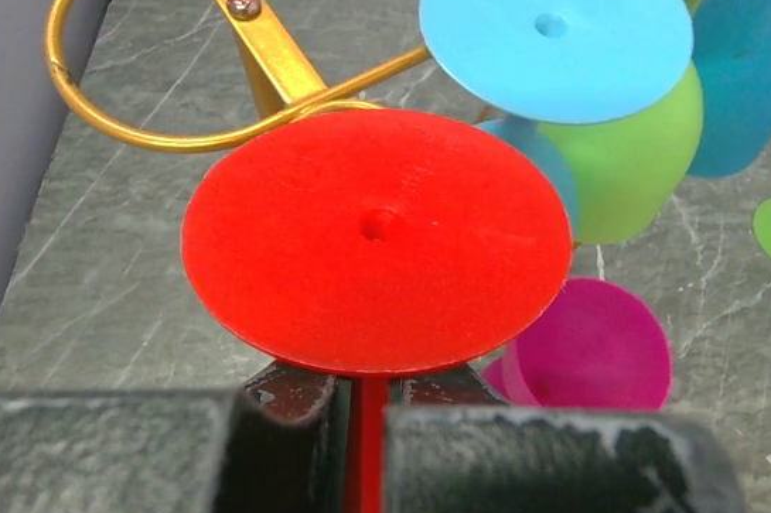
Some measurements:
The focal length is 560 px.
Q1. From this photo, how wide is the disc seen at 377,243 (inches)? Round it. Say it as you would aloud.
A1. Three inches

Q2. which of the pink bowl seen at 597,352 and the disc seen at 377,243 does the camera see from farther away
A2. The pink bowl

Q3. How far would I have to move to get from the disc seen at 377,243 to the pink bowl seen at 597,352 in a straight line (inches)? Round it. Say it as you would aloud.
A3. Eleven inches

